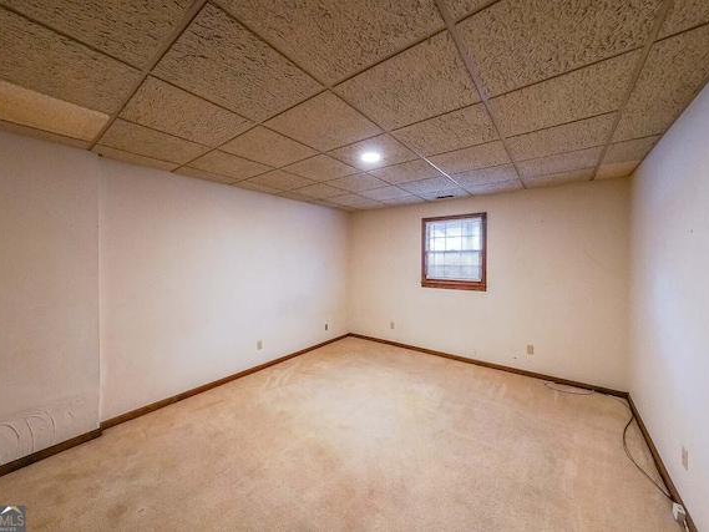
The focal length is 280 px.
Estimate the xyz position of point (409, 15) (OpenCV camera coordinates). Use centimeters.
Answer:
(19, -89, 101)

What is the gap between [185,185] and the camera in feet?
9.70

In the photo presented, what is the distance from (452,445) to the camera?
228 centimetres

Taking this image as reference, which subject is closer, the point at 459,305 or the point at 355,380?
the point at 355,380

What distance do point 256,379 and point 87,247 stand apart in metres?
2.18

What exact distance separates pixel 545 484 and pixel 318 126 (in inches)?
109

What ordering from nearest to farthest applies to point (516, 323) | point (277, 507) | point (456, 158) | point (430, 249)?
point (277, 507) → point (456, 158) → point (516, 323) → point (430, 249)

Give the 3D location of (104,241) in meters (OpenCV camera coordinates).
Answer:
(-2.20, -0.22, 2.41)

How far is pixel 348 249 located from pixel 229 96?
3.92 metres

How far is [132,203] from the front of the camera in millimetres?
2586

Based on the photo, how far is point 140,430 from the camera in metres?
2.37

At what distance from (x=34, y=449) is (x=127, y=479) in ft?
2.77

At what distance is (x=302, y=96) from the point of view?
150 centimetres

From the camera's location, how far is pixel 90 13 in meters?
0.96

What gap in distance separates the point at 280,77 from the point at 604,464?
10.6 feet

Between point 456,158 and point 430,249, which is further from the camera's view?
point 430,249

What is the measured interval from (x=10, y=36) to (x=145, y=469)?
2475mm

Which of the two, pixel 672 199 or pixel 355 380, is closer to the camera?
pixel 672 199

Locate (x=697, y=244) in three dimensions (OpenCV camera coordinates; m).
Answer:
(1.83, -0.11, 1.59)

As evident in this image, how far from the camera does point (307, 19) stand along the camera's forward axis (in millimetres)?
1019

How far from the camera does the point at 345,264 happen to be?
5.30 metres

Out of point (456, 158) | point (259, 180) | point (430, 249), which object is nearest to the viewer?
point (456, 158)

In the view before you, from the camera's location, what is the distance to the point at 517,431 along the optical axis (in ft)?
8.10
